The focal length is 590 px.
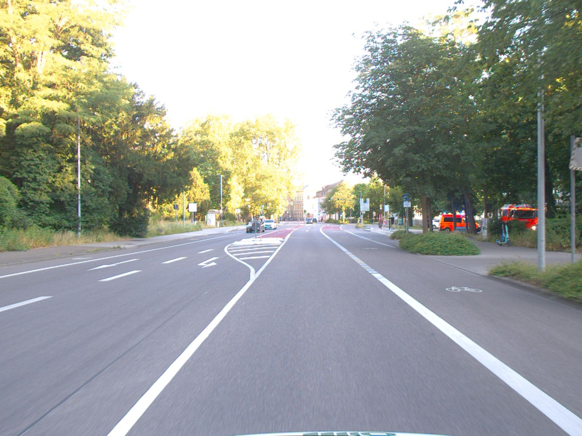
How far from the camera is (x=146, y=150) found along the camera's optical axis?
46408mm

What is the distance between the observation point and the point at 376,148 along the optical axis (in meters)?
30.8

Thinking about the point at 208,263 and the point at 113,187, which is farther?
the point at 113,187

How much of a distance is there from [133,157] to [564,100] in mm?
34767

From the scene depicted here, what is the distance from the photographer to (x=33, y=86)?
35433mm

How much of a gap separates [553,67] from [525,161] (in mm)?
21425

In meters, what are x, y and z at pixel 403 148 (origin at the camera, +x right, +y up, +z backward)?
(5.40, 3.22, -28.00)

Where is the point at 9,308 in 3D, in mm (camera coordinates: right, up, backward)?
(-4970, -1527, -10641)

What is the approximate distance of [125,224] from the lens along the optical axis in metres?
45.4

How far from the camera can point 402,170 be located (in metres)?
29.2

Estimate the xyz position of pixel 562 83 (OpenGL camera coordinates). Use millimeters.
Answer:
(5815, 2743, -12301)

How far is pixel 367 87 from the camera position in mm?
29740

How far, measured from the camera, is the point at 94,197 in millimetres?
39532

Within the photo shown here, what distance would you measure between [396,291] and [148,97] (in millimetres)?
38150

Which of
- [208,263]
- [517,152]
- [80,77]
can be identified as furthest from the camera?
[517,152]

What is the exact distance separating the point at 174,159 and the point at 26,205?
1200 cm

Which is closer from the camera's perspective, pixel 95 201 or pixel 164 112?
pixel 95 201

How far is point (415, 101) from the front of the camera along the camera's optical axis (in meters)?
28.0

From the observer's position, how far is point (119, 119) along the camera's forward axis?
39.4 metres

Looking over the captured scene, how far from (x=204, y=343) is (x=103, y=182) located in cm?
3494

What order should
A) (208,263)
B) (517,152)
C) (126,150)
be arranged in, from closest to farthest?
(208,263) < (517,152) < (126,150)

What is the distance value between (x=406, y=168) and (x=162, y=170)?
20.9m

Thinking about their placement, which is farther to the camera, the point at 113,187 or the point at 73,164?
the point at 113,187
